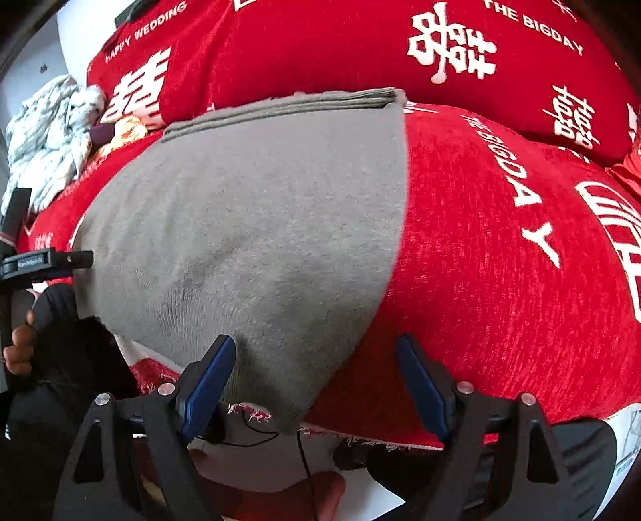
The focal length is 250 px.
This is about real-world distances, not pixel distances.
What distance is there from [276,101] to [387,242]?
0.280m

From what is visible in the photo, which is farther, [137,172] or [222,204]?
[137,172]

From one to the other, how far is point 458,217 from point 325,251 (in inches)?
3.32

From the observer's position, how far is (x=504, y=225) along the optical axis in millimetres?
121

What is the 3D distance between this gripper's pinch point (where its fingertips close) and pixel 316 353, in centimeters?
1.8

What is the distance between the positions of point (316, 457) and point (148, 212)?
1.966ft

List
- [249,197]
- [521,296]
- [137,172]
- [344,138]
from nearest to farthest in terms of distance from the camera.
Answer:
[521,296], [249,197], [344,138], [137,172]

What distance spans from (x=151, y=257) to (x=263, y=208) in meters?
0.092

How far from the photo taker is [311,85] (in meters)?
0.424

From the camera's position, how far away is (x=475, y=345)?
10.0 centimetres

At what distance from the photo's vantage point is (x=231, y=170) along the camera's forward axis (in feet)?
0.595

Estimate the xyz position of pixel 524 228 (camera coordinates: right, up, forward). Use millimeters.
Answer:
(139, 29, 117)

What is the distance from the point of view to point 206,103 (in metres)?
0.504

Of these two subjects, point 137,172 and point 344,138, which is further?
point 137,172

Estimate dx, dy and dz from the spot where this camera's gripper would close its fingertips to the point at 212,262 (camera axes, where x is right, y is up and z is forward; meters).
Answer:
(-0.060, 0.043, 0.006)

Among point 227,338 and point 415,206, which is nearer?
point 227,338

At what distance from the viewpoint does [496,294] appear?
0.343 feet

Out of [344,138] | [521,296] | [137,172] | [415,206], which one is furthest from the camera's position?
[137,172]

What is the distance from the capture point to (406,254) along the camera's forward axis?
0.121 meters

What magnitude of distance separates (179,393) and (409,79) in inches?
22.31

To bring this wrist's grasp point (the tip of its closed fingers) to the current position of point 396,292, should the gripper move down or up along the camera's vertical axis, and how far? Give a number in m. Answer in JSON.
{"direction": "up", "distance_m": 0.027}

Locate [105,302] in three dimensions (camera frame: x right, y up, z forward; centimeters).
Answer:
(-17.4, -2.5, 15.0)

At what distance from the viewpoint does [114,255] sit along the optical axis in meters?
0.161

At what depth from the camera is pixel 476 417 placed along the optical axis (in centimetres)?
5.4

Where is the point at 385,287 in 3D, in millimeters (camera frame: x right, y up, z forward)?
(34, -7, 116)

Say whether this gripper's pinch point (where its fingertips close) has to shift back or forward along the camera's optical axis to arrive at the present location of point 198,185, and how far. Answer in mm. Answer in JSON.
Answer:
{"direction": "forward", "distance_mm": 50}

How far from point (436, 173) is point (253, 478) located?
712 millimetres
